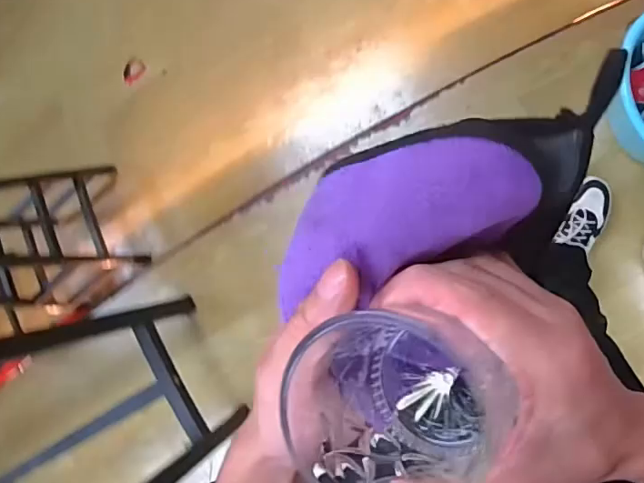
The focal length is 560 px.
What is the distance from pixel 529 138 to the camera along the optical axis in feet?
0.658

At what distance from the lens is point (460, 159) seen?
0.198 metres

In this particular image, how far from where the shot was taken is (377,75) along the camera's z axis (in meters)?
1.467

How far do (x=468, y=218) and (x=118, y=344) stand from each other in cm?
120.5

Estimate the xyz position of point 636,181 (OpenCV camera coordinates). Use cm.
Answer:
(69.0, -13.5, 109.3)

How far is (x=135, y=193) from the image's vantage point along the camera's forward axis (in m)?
1.782

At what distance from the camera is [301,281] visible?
224 mm

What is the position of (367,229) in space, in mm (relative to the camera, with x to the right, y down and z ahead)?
(17, -4, 211)

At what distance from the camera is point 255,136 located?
5.354 ft

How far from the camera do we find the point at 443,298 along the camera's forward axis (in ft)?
0.659

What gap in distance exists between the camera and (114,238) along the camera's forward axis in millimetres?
1782

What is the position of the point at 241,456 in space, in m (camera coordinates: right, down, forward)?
(-0.047, 0.104, 0.266)

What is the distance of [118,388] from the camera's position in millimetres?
1260
